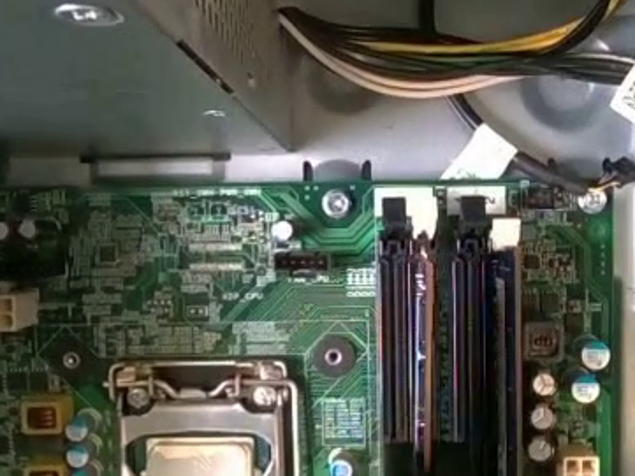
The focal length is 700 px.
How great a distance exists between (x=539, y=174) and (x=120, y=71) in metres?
0.13

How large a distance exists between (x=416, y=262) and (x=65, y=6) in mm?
133

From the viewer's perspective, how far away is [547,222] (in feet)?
0.63

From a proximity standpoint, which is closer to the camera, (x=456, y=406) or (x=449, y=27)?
(x=456, y=406)

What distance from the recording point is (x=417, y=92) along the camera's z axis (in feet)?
0.63

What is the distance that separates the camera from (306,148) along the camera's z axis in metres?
0.21

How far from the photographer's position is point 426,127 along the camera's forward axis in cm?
20.3

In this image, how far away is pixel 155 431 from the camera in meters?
0.20

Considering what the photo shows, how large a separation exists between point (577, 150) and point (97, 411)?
6.24 inches

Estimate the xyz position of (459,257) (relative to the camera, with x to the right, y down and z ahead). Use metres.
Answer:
(0.038, 0.005, 0.182)

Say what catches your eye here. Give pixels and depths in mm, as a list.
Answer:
- green motherboard [160,283]: 200 mm

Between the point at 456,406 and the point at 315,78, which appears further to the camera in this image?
the point at 315,78

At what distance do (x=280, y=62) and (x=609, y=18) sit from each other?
0.09m

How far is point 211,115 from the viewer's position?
5.22 inches

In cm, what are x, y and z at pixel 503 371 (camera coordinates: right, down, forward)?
(5.0, 3.6, 18.1)

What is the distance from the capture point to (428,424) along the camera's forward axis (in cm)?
17.4

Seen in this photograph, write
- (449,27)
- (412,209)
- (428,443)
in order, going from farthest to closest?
(449,27) → (412,209) → (428,443)

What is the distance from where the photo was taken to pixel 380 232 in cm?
18.6
